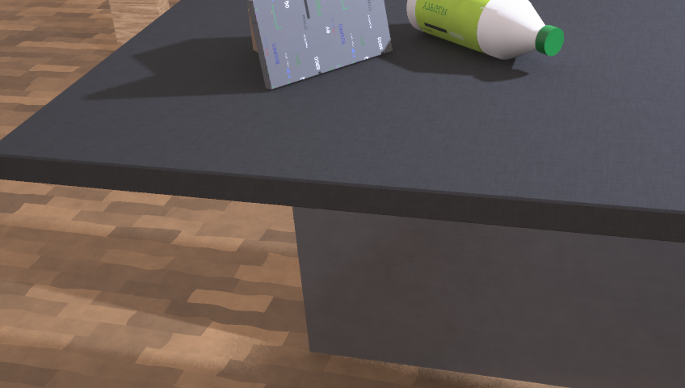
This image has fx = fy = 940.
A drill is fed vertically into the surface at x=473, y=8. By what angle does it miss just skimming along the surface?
About 41°

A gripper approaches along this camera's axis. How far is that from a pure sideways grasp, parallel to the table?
About 30°

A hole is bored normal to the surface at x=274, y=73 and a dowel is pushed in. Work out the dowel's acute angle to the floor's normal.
About 78°

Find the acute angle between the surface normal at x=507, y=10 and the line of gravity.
About 41°

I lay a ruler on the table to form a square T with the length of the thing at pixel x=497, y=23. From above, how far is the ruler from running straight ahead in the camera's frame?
About 52°

